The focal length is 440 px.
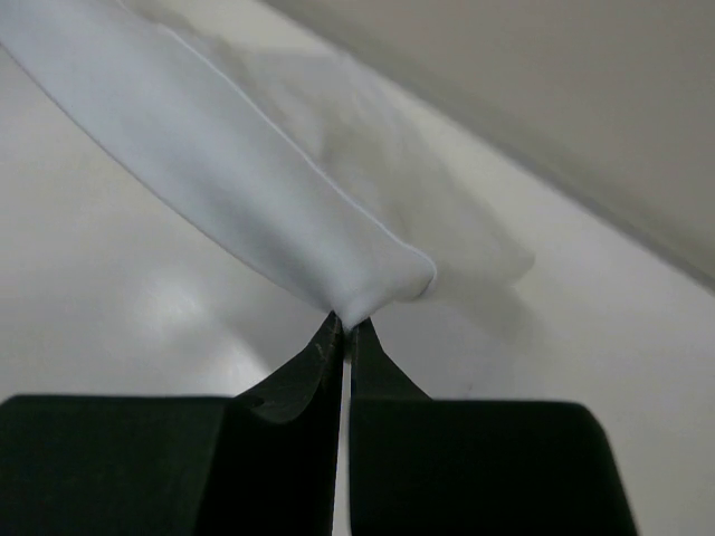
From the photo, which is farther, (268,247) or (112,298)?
(112,298)

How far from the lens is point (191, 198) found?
0.21m

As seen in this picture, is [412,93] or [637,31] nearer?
[637,31]

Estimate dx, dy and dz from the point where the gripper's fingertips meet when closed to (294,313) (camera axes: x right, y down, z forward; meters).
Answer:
(-0.071, 0.032, 0.315)

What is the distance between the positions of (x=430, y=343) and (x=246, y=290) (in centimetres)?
20.3

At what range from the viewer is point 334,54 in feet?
1.98

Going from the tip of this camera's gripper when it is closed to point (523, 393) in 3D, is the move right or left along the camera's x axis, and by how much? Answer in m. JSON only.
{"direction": "right", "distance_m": 0.164}

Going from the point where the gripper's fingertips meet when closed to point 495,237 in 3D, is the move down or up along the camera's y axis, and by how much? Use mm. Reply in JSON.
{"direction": "up", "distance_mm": 53}

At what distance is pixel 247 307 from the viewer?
18.24 inches

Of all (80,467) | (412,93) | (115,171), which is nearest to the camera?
(80,467)

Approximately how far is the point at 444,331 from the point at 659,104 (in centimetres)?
32.0

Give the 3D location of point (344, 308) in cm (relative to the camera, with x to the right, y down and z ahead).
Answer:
(-0.8, 1.5, 15.4)

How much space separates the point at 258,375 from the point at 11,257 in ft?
1.00

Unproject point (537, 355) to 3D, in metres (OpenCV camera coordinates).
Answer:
(0.180, 0.096, 0.461)

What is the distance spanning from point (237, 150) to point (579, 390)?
41.3 centimetres

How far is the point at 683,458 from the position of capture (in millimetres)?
427

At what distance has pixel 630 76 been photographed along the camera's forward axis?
0.44 meters

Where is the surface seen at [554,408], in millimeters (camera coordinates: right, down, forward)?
(15, 11, 34)

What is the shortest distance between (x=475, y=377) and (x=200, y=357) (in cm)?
27.9

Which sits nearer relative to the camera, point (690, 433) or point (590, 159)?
point (690, 433)

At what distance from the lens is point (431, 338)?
0.46m

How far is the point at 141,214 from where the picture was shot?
1.639 ft

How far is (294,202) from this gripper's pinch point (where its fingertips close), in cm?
6.7

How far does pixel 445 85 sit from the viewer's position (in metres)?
0.59

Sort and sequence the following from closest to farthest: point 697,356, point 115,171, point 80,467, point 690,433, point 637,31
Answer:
point 80,467 < point 637,31 < point 690,433 < point 697,356 < point 115,171

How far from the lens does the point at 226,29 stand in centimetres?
60.9

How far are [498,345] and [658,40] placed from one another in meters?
0.33
